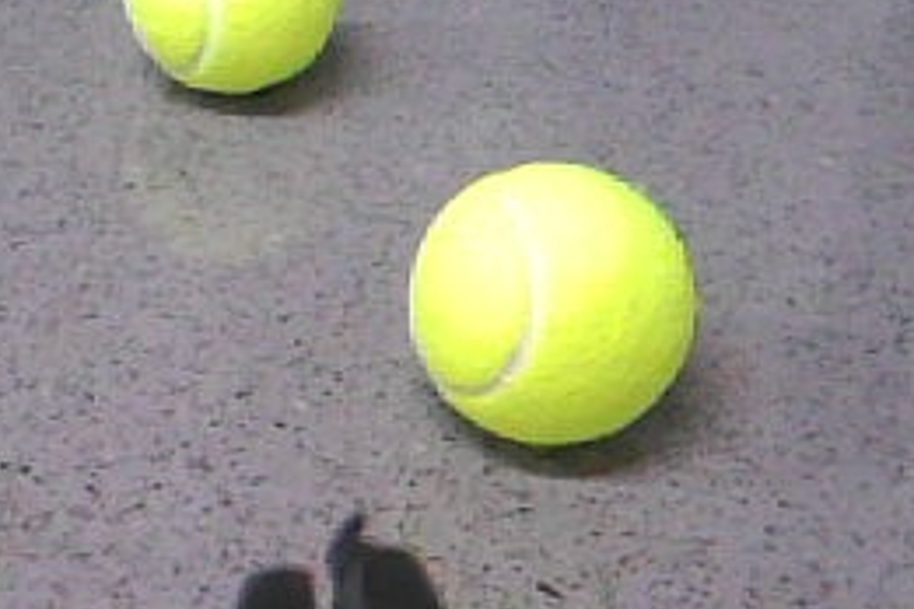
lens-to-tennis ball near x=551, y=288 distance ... 378 mm
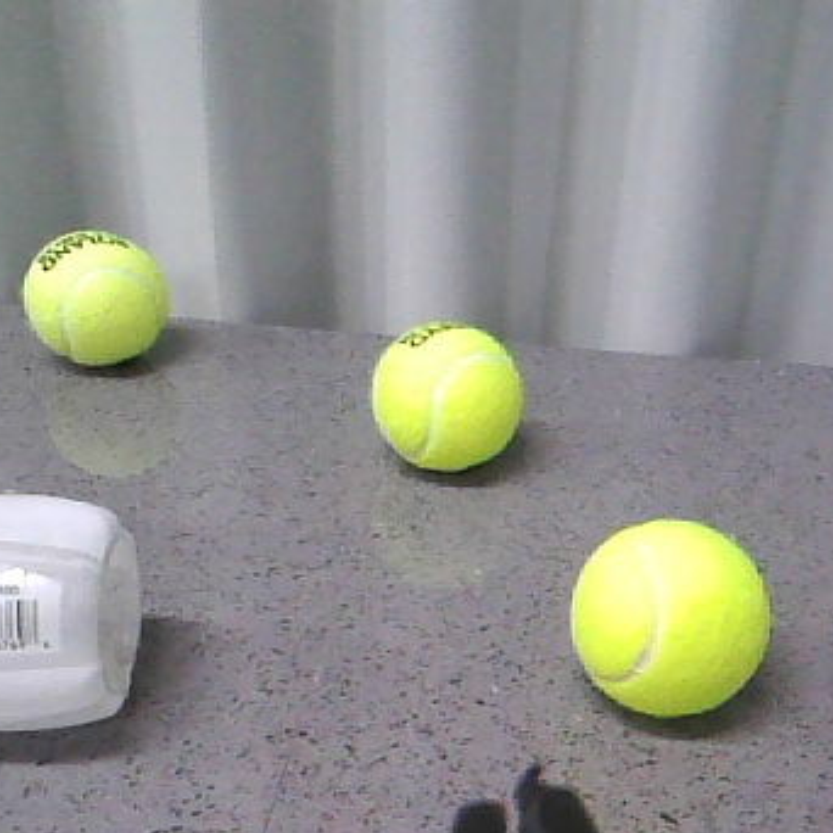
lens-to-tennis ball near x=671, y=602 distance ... 378 mm
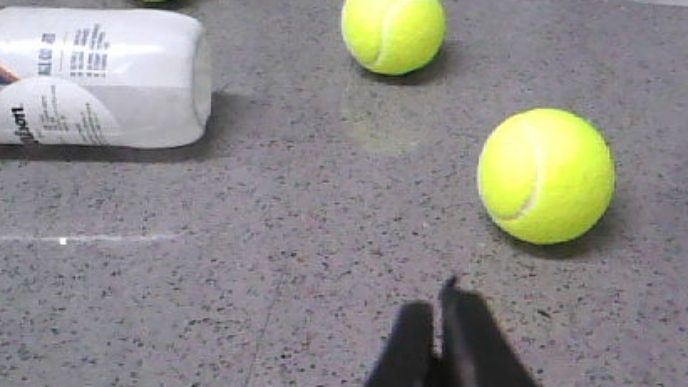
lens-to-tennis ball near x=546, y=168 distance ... 377 mm
